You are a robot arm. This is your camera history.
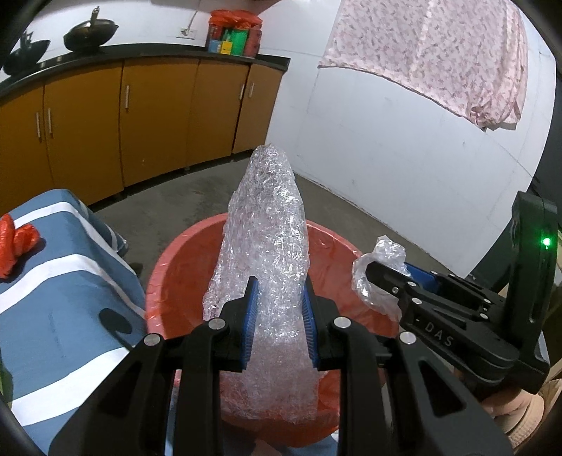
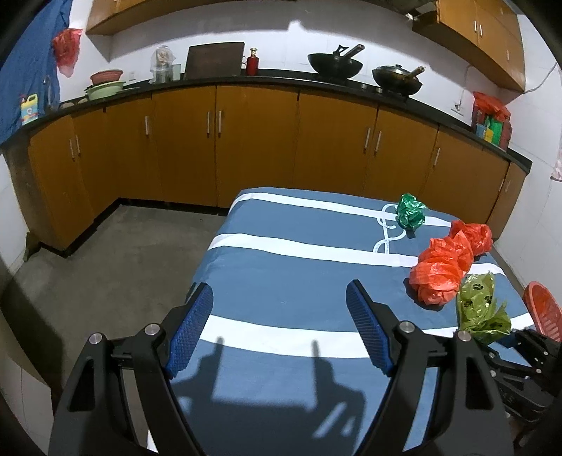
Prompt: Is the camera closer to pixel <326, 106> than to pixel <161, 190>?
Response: Yes

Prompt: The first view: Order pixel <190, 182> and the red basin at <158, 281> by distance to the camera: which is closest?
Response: The red basin at <158, 281>

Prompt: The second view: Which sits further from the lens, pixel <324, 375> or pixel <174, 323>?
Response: Pixel <324, 375>

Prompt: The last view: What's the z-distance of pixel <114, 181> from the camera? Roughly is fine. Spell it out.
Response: One hundred eight centimetres

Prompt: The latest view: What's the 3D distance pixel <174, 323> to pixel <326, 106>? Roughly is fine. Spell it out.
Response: One hundred one centimetres

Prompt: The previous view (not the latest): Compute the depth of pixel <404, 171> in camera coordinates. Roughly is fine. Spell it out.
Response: One hundred twenty centimetres

